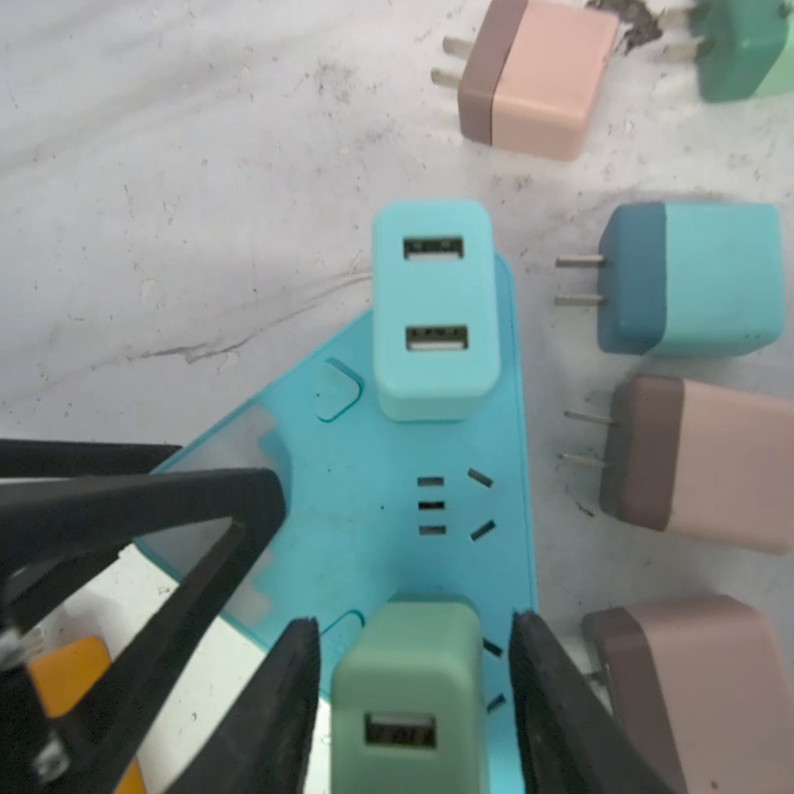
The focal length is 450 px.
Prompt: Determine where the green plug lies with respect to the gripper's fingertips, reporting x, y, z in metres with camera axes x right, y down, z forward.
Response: (0.000, -0.006, -0.017)

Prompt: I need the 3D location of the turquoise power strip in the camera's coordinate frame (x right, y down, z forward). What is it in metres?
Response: (-0.012, 0.033, 0.126)

